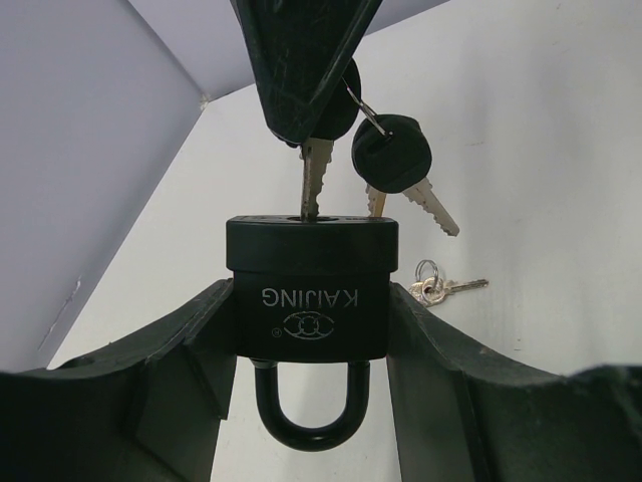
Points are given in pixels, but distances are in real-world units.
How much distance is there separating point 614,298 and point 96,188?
63.8 cm

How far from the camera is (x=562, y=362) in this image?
0.210 m

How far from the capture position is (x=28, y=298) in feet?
1.619

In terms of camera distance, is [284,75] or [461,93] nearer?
[284,75]

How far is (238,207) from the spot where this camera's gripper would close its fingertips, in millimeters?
337

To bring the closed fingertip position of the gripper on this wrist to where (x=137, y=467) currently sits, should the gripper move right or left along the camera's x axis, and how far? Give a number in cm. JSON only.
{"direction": "left", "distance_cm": 3.0}

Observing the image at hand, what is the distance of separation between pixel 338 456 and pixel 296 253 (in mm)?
173

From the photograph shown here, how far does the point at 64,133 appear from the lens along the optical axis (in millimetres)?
554

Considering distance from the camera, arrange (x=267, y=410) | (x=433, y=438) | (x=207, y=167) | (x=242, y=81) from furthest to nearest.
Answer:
(x=242, y=81) → (x=207, y=167) → (x=267, y=410) → (x=433, y=438)

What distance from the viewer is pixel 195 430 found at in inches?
3.73

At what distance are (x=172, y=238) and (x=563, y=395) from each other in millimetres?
509

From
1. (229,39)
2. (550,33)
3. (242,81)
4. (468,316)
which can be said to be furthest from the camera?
(242,81)

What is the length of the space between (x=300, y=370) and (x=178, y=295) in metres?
0.194

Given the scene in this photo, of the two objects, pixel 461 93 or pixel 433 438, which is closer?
pixel 433 438

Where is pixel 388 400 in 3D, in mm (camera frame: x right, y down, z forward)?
(39, 97, 244)

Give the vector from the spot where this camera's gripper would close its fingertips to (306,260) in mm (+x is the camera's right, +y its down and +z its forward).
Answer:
(-1, -11, -29)

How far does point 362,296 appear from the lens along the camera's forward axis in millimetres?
125

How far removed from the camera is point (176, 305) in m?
0.410

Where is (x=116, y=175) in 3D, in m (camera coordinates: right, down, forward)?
(-0.331, -0.111, 0.620)

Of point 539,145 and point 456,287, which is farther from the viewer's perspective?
point 539,145

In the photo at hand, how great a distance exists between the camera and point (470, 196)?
0.307 m

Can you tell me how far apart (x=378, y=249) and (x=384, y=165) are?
0.038 m

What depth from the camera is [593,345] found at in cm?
20.7

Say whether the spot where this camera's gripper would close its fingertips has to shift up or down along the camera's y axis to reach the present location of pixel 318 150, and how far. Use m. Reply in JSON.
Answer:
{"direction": "up", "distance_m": 0.047}

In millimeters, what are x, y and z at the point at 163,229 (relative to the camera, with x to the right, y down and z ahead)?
(-219, -21, 527)

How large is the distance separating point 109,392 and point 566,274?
252 mm

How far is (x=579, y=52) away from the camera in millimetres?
344
